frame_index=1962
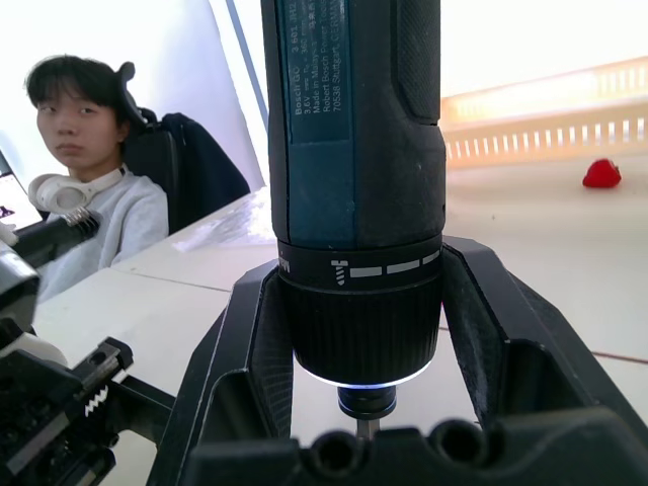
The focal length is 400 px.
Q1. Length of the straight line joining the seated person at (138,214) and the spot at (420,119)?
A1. roughly 35.1 inches

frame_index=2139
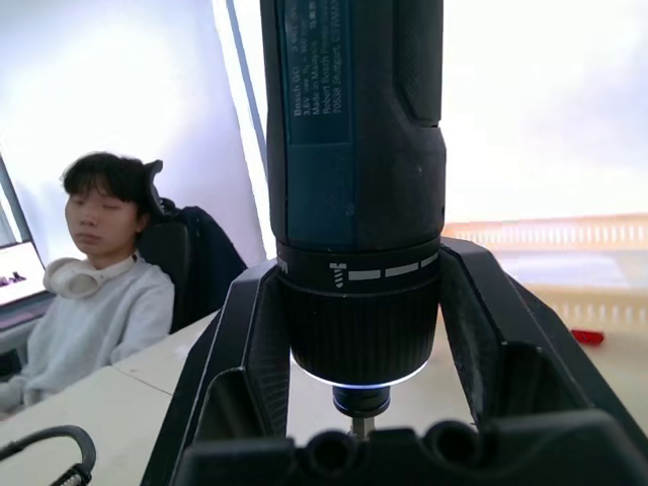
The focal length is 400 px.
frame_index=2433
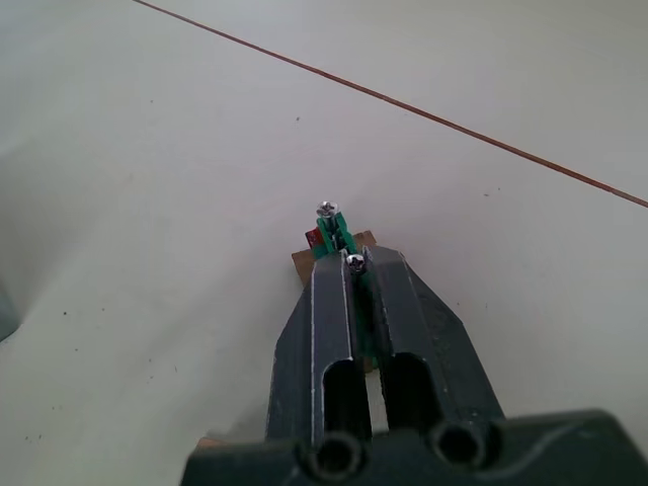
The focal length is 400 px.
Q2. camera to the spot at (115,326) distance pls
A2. Estimated at 5.3 inches.

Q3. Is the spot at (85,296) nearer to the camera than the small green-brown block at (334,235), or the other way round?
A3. It's the small green-brown block at (334,235).

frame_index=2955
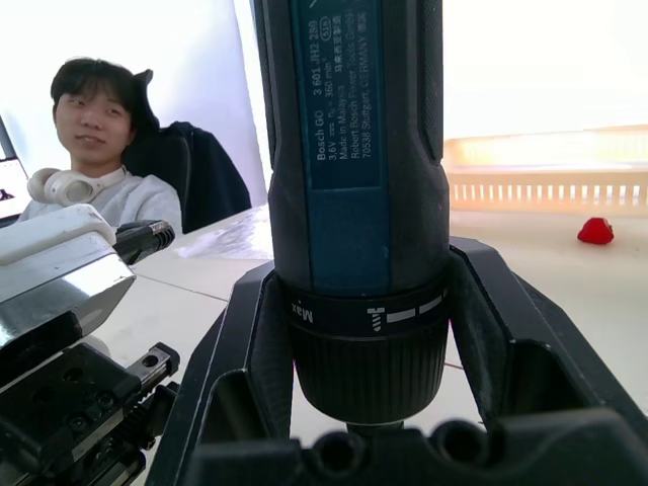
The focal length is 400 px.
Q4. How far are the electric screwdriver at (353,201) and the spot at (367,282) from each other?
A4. 0.6 inches

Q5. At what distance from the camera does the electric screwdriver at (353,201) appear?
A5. That's 2.8 inches.

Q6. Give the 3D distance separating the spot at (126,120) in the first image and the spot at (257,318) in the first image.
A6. Just about 40.9 inches.

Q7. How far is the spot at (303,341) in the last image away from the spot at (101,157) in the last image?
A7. I'd say 38.3 inches.

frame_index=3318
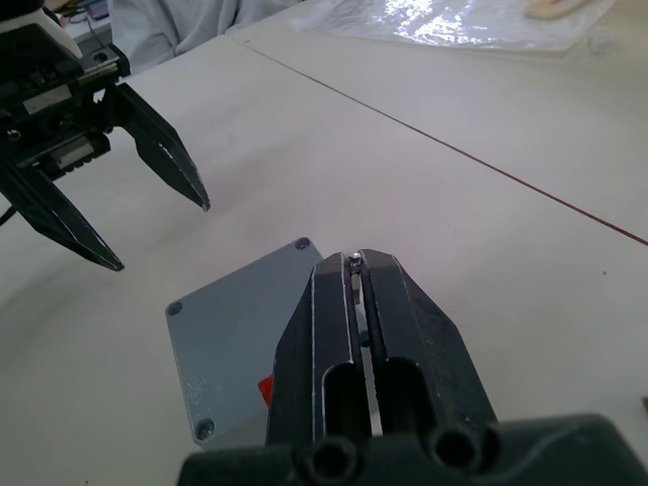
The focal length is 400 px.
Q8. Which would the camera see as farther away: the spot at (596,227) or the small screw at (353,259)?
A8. The spot at (596,227) sits farther back.

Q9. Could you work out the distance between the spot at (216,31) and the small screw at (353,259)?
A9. They're about 32.5 inches apart.

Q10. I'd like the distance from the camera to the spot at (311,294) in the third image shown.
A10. Depth: 3.0 inches.

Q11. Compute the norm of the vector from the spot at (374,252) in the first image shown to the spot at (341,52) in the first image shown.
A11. About 1.4 inches.

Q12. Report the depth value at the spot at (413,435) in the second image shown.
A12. Maybe 2.1 inches.

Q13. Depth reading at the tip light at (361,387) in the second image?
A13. 3.4 inches or so.

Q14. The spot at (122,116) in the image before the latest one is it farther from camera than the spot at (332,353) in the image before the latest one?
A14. Yes.

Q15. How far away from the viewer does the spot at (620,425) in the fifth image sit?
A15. It's 6.0 inches away.

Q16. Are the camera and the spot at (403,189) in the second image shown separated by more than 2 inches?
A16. Yes.

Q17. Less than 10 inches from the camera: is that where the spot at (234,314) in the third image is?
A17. Yes.

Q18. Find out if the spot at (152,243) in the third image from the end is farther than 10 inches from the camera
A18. No.

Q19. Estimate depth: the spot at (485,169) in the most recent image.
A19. 10.9 inches or so.

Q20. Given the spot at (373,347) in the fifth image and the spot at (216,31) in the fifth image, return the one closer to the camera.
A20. Going with the spot at (373,347) in the fifth image.

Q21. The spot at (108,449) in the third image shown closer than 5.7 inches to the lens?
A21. Yes.

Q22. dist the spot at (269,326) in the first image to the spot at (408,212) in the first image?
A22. Looks like 1.3 inches.

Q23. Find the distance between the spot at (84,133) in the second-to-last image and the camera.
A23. 33.6 inches from the camera.

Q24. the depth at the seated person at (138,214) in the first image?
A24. I'd say 33.8 inches.

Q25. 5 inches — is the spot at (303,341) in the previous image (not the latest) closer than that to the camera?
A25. Yes.

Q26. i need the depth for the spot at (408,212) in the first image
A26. It's 2.9 inches away.

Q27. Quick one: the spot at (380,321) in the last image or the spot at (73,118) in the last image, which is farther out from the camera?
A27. The more distant is the spot at (73,118) in the last image.

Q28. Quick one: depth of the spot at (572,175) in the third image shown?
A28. 6.3 inches from the camera.

